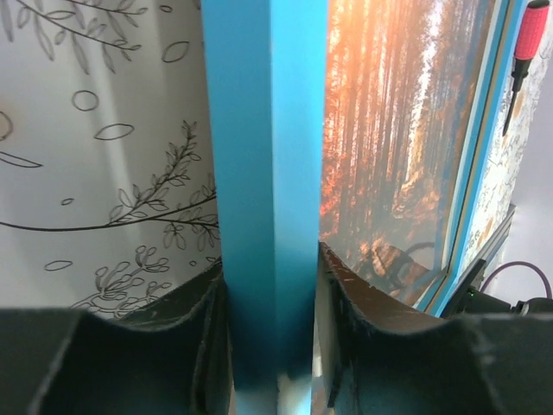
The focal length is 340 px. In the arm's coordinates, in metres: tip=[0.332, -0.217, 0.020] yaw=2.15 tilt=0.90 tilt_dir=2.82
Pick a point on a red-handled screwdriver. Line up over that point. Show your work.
Red-handled screwdriver: at (534, 19)
Where the gripper would land: (256, 243)
Offset right in the picture ~ 0.366 m
Offset up in the picture ~ 0.130 m
Picture right, in the arm's axes = (cos(yaw), sin(yaw)) = (cos(2.15), sin(2.15)) = (-0.547, 0.837)
Picture up, in the arm's axes = (-sin(yaw), cos(yaw)) = (-0.837, -0.547)
Move = offset right * picture right + offset up * picture up = 0.366 * (-0.547, 0.837) + 0.130 * (-0.837, -0.547) = (-0.309, 0.235) m
New position = tip + move = (0.332, -0.217) + (-0.309, 0.235) = (0.023, 0.018) m
Length of the move = sqrt((-0.309)**2 + 0.235**2) = 0.388 m
Lined up before moving (within 0.02 m)? 0.388 >= 0.02, so no
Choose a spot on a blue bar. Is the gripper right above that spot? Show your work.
Blue bar: at (265, 45)
Where the gripper would land: (256, 243)
Offset right in the picture ~ -0.033 m (as if seen from straight overhead; perspective puts the point's pixel right of the landing spot)
Offset up in the picture ~ 0.079 m
Picture right, in the arm's axes = (cos(yaw), sin(yaw)) = (cos(2.15), sin(2.15)) = (-0.547, 0.837)
Picture up, in the arm's axes = (-sin(yaw), cos(yaw)) = (-0.837, -0.547)
Move = offset right * picture right + offset up * picture up = -0.033 * (-0.547, 0.837) + 0.079 * (-0.837, -0.547) = (-0.048, -0.071) m
New position = tip + move = (0.332, -0.217) + (-0.048, -0.071) = (0.284, -0.288) m
Length of the move = sqrt((-0.048)**2 + (-0.071)**2) = 0.086 m
Lined up (within 0.02 m)? 0.086 >= 0.02, so no
